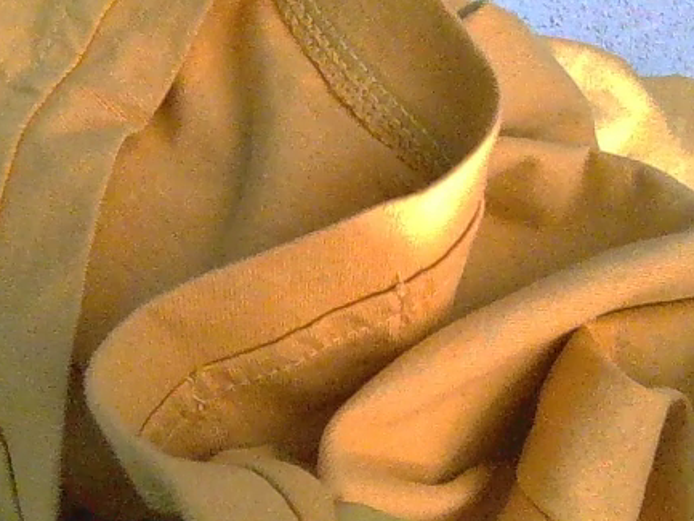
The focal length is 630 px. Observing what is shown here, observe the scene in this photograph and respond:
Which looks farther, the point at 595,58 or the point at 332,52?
the point at 595,58

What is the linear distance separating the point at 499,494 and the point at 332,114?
0.08m

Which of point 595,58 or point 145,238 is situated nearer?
point 145,238

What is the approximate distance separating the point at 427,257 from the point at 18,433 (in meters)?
0.07

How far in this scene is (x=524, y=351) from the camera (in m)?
0.12

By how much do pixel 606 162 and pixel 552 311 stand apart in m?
0.05

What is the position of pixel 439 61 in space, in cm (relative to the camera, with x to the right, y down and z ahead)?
(1.7, -3.6, 11.8)

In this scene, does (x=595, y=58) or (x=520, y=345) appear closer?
(x=520, y=345)

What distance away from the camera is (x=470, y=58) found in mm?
114

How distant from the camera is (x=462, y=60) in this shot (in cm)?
11.5

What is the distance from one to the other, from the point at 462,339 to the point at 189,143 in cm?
7.1

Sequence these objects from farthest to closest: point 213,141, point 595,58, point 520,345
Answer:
point 595,58, point 213,141, point 520,345

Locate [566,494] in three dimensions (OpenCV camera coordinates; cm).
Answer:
(3.8, 4.1, 10.8)

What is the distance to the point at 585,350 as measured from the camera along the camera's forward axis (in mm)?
122

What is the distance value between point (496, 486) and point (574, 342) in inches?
1.26

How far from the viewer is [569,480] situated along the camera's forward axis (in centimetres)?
10.9

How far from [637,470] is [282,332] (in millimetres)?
70

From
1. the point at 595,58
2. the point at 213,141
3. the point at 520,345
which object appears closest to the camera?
the point at 520,345

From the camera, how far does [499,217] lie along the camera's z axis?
14.5cm

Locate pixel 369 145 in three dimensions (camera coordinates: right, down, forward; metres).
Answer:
(0.004, -0.023, 0.127)

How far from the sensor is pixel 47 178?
117 mm

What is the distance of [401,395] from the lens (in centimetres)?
9.9

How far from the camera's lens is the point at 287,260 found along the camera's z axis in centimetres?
9.5
